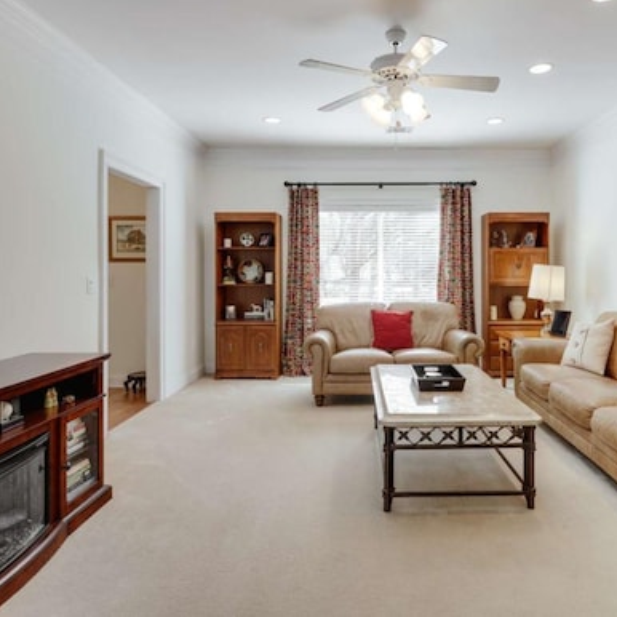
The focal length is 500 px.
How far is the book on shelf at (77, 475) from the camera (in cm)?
261.9
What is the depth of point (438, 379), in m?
3.184
